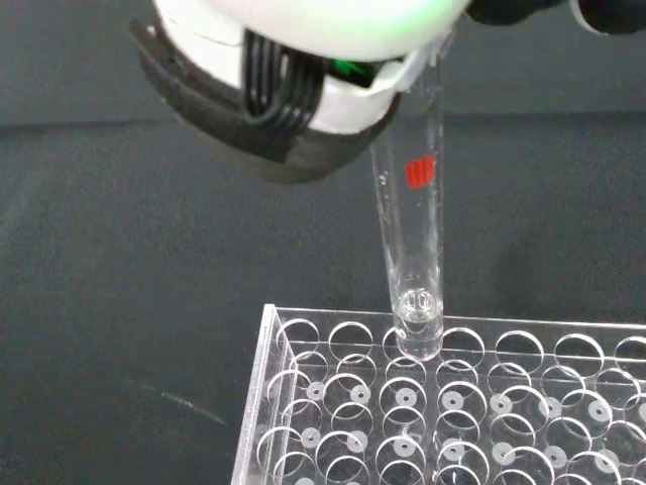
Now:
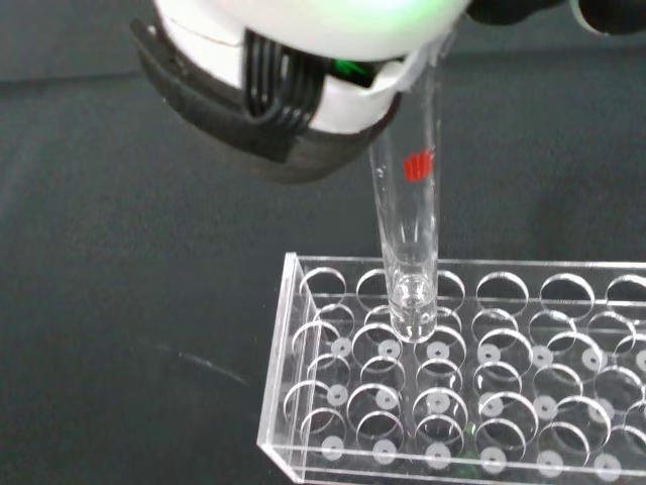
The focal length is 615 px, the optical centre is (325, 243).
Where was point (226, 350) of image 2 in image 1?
[206, 391]
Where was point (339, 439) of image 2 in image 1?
[310, 480]
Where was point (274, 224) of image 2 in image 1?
[256, 271]
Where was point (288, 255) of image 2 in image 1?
[266, 306]
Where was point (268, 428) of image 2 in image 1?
[242, 471]
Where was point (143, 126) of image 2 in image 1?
[136, 173]
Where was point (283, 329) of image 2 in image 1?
[259, 375]
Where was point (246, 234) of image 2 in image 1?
[230, 280]
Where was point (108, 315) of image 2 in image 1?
[94, 355]
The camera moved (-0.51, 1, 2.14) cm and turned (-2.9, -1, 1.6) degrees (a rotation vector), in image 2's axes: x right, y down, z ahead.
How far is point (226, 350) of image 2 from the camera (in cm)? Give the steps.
Match in image 1: (206, 391)
Lens distortion: small
Corrected for the turn = (206, 391) rotated by (2.9, 1, -1.6) degrees = (222, 361)
Parallax in y = 361 − 350 = 11 px
Pixels from centre = 361 − 243 = 118 px
Depth = (focal length × move down − pixels from centre × move ahead) ÷ parallax = (615 × 1 − 118 × 2.14) ÷ 11 = (615 − 252.52) ÷ 11 = 362.48 ÷ 11 = 33.0 cm
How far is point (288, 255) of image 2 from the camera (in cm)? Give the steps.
Match in image 1: (266, 306)
Lens distortion: small
Corrected for the turn = (266, 306) rotated by (2.9, 1, -1.6) degrees = (278, 276)
Parallax in y = 276 − 255 = 21 px
Pixels from centre = 276 − 243 = 33 px
Depth = (focal length × move down − pixels from centre × move ahead) ÷ parallax = (615 × 1 − 33 × 2.14) ÷ 21 = (615 − 70.62) ÷ 21 = 544.38 ÷ 21 = 25.9 cm
